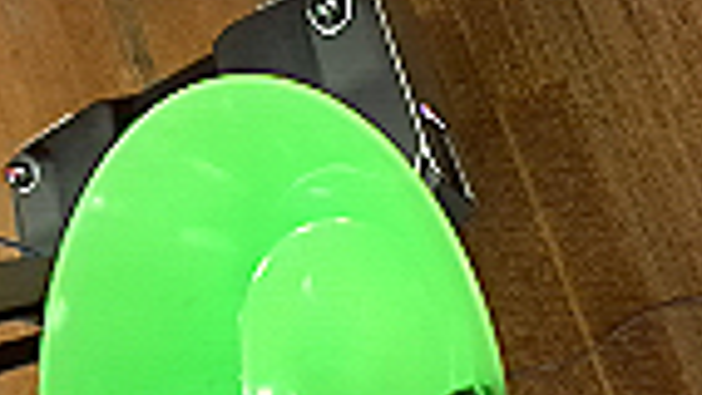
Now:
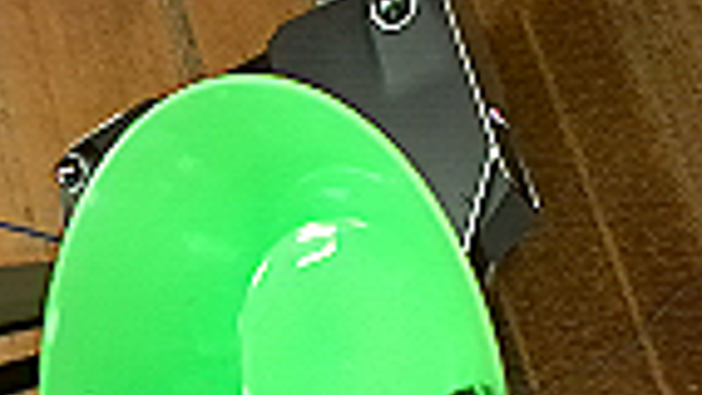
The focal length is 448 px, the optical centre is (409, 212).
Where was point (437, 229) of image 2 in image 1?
on the gripper
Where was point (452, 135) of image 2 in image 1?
hidden
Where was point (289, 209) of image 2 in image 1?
moved
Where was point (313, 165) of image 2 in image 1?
moved
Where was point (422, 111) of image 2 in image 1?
hidden
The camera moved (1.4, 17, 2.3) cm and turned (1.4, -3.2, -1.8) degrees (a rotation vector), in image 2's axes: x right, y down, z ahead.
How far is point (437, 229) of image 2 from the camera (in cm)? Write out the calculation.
Match in image 1: it moves with the camera, so can't triangulate
Estimated depth ≈ 13.7 cm
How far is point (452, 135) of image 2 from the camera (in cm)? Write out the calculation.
Match in image 1: hidden, so can't triangulate
Estimated depth ≈ 46.5 cm
